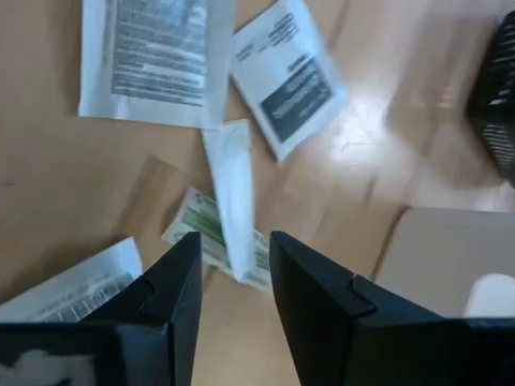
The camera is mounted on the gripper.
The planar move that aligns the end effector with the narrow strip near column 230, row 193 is 0.3cm to the left and 0.7cm up.
